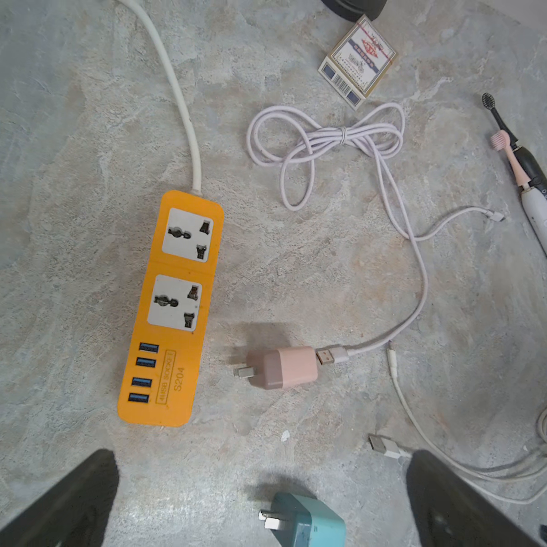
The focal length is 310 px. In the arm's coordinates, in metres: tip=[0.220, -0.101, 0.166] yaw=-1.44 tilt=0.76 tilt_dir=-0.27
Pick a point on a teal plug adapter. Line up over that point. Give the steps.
Teal plug adapter: at (304, 523)
Where the gripper would land: (194, 400)
Offset right in the picture ≈ 0.073 m
Offset up in the picture ≈ -0.074 m
Picture right, in the arm's axes = (cos(yaw), sin(yaw)) = (cos(-1.44), sin(-1.44)) = (0.130, -0.991)
Picture up, in the arm's axes = (-sin(yaw), cos(yaw)) = (0.991, 0.130)
Move = offset right * picture right + offset up * picture up = 0.073 * (0.130, -0.991) + (-0.074) * (0.991, 0.130) = (-0.064, -0.082) m
Target = tip + move = (0.220, -0.101) + (-0.064, -0.082) = (0.156, -0.183) m
Length of the move = sqrt((-0.064)^2 + (-0.082)^2) = 0.104 m
Lined up before the move (within 0.02 m)? 0.104 >= 0.02, so no
